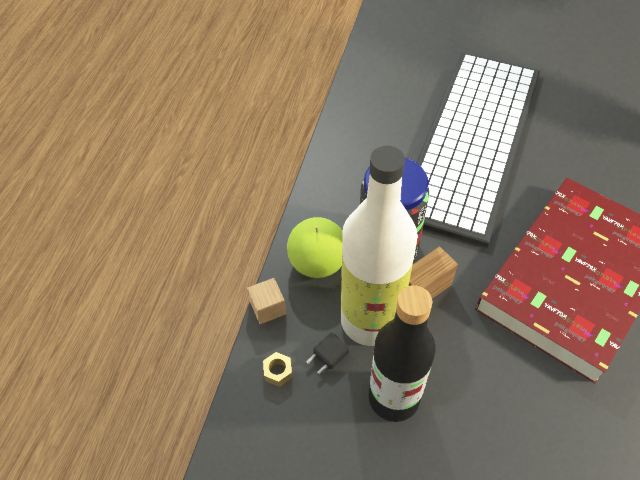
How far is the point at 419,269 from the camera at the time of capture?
31.28 inches

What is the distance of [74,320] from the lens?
1.557m

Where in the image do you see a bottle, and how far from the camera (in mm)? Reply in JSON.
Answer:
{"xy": [402, 357], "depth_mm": 613}

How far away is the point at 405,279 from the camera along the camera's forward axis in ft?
2.253

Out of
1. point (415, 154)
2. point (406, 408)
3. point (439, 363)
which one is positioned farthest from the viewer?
point (415, 154)

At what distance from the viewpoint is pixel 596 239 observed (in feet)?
2.738

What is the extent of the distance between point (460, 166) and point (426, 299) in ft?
1.345

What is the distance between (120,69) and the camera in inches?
80.87

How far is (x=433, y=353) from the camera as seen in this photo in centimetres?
63.2

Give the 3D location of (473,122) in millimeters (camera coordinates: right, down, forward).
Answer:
(231, -177, 976)

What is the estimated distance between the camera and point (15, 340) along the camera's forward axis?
1.529 meters

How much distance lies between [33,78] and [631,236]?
72.43 inches

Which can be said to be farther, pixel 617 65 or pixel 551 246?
pixel 617 65

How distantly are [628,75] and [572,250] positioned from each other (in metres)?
0.402

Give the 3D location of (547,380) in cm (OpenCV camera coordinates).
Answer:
(26.8, 16.5, 76.4)

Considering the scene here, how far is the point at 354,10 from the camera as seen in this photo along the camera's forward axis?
220.1cm

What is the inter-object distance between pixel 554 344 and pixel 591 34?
618 mm

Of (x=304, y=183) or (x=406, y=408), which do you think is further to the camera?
(x=304, y=183)
